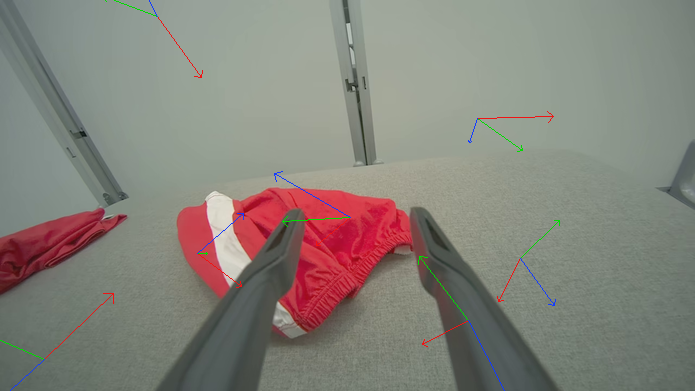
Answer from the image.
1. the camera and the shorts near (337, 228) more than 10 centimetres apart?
yep
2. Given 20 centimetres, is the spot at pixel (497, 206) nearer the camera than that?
nope
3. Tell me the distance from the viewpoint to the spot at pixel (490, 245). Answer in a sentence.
The camera sees the spot at pixel (490, 245) at a depth of 29.8 centimetres.
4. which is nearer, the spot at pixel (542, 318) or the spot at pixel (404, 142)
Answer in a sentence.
In this photo, of the spot at pixel (542, 318) and the spot at pixel (404, 142), the one closer to the camera is the spot at pixel (542, 318).
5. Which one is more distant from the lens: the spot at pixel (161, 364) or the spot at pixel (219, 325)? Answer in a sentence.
In terms of distance to the camera, between the spot at pixel (161, 364) and the spot at pixel (219, 325) the larger belongs to the spot at pixel (161, 364).
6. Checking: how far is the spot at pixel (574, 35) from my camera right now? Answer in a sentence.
The camera sees the spot at pixel (574, 35) at a depth of 66.9 centimetres.
